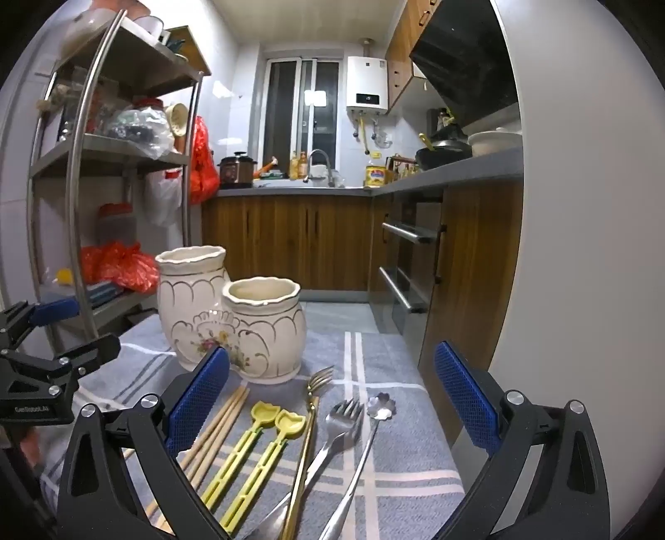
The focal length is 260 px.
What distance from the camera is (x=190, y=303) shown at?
0.733 ft

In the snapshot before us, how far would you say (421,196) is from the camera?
0.75 m

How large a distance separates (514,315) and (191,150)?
107.6 centimetres

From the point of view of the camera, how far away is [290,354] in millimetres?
243

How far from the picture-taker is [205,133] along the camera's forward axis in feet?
4.26

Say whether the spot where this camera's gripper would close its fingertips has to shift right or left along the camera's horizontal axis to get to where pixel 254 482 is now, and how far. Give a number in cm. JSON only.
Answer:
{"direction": "left", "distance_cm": 5.6}

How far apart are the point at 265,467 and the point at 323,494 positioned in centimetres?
4.7

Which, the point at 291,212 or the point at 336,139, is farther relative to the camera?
the point at 336,139

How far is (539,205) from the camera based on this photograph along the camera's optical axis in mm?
153

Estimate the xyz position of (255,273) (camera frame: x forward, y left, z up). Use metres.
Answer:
(1.733, 0.537, 0.012)

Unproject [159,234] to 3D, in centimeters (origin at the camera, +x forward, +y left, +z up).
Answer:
(114.0, 93.1, 21.9)

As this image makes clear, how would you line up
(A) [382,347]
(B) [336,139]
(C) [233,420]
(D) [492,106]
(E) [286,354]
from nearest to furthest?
(C) [233,420], (E) [286,354], (A) [382,347], (D) [492,106], (B) [336,139]

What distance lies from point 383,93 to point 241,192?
143.1 centimetres

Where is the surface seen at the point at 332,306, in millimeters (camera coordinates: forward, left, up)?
(1748, 5, -215)

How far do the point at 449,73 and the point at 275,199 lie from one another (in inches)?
51.94

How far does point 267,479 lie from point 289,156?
2.39 metres

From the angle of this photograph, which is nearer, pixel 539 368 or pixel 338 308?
pixel 539 368

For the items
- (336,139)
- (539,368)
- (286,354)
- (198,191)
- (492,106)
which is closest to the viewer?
(539,368)

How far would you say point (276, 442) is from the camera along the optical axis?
0.17 meters

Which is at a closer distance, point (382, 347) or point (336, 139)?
point (382, 347)

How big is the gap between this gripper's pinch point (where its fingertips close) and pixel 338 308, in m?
1.60

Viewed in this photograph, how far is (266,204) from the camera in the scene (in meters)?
1.61

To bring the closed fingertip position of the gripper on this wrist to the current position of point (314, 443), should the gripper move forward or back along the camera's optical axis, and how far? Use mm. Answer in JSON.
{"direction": "forward", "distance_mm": 49}

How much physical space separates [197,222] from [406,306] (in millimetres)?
1508

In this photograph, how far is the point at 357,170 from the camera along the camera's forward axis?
2055mm

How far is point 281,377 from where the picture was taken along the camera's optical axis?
0.823 feet

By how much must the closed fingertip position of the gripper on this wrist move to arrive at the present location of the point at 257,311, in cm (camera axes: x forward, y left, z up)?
(9.4, 6.9, 0.4)
